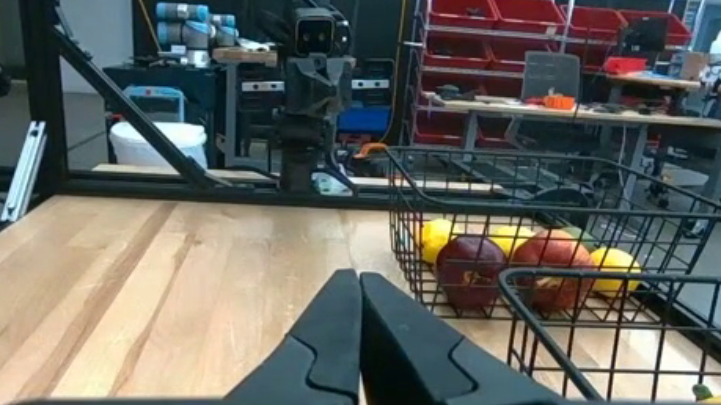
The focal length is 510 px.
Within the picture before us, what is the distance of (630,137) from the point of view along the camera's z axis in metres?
3.63

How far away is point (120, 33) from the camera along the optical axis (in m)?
4.20

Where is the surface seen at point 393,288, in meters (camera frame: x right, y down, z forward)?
(0.006, 0.016, 0.097)

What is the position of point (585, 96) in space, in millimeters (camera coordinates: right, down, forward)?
(1618, -770, 3842)

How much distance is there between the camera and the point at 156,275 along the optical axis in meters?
0.51

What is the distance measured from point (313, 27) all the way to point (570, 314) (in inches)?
16.10

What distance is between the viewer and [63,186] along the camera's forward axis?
0.70 m

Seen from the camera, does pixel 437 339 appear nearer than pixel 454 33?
Yes

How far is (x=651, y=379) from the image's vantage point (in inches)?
17.06

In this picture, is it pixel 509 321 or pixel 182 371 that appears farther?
pixel 509 321

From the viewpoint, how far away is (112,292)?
465 mm

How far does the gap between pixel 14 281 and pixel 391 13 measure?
4.10 metres

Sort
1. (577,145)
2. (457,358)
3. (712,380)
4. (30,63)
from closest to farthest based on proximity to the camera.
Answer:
(457,358), (712,380), (30,63), (577,145)

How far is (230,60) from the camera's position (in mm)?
2567

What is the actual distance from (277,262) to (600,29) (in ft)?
13.35

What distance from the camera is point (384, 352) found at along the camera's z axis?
80 mm

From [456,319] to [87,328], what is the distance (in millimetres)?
329

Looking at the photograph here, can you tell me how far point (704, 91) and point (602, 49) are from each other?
834 millimetres

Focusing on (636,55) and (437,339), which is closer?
(437,339)

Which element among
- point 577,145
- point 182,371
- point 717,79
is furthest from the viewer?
point 577,145

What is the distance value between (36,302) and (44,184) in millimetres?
317

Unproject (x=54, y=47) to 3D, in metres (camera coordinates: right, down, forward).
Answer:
(-0.409, -0.207, 0.640)

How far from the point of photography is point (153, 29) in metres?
2.64
